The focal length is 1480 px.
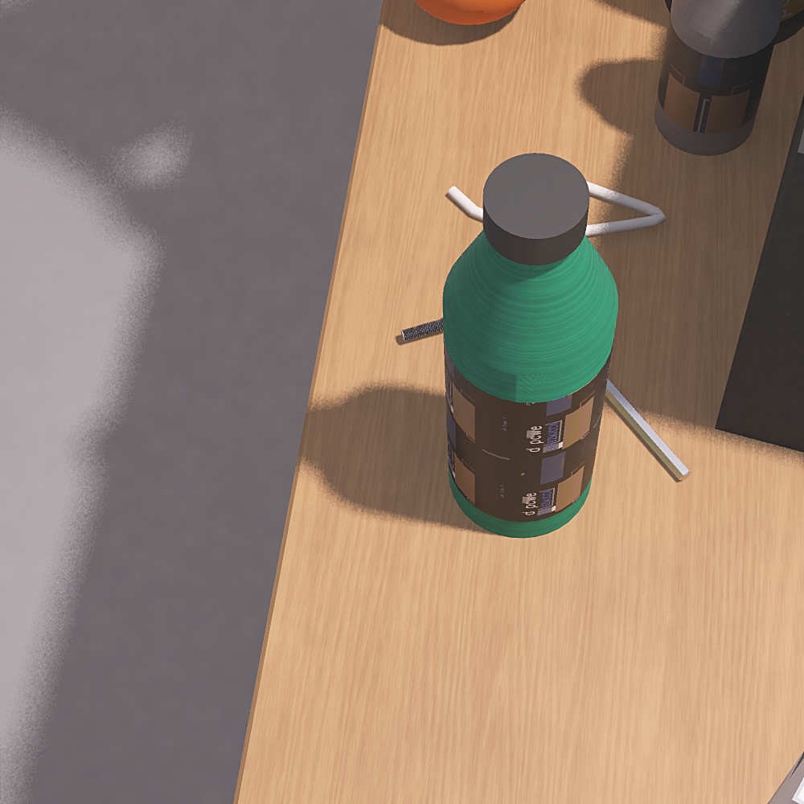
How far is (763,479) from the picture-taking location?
56.5 centimetres

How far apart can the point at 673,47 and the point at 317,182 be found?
102.8 cm

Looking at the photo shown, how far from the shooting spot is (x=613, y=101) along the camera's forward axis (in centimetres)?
65.7

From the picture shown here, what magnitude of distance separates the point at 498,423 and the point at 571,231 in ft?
0.294

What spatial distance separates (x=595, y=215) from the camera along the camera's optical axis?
0.628 metres

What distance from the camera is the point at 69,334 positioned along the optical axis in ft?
5.001

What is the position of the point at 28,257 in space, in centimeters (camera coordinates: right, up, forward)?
(-39.7, 15.3, 157.4)

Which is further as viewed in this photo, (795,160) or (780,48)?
(780,48)

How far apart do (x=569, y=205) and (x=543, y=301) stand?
0.032 m

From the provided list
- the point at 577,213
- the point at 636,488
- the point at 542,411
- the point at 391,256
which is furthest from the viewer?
the point at 391,256

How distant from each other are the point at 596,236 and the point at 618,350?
5.6 cm

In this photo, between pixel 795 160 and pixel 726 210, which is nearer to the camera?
pixel 795 160

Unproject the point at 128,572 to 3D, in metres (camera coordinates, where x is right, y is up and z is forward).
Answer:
(-0.257, -0.161, 1.393)

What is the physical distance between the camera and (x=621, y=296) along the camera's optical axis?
0.608 m

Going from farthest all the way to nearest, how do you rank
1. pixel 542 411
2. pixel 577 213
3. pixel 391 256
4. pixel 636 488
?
pixel 391 256
pixel 636 488
pixel 542 411
pixel 577 213

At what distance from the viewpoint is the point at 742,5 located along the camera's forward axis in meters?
0.569

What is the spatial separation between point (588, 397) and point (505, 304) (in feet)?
0.188

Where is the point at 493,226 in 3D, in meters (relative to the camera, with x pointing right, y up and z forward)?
(0.026, 0.049, 0.415)

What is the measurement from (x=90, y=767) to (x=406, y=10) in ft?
2.761

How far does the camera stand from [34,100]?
1.680m

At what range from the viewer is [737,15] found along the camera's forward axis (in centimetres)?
57.2

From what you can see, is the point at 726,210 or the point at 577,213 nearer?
the point at 577,213

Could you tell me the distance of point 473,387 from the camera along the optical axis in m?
0.471
